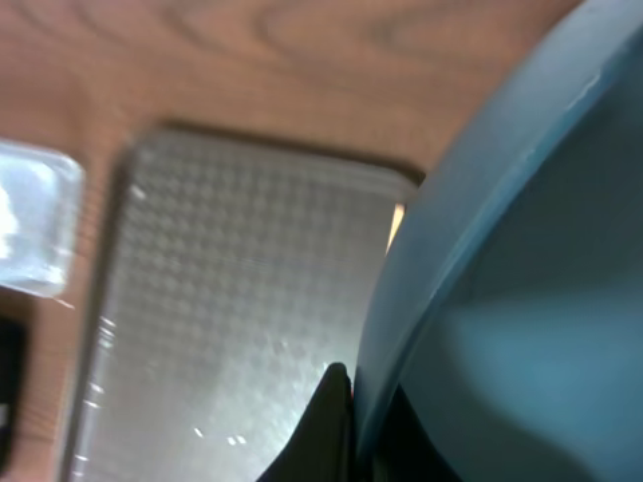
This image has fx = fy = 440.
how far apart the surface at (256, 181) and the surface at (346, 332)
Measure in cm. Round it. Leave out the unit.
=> 15
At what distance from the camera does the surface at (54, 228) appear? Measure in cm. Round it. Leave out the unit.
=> 45
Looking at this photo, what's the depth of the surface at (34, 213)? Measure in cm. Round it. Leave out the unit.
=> 45
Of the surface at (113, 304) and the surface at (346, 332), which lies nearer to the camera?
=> surface at (346, 332)
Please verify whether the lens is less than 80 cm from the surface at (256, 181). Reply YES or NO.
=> YES.
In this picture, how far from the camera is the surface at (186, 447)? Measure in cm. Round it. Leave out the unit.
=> 40
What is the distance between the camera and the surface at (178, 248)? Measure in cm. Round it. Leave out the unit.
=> 40
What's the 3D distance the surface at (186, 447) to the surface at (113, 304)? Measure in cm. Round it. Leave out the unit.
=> 15
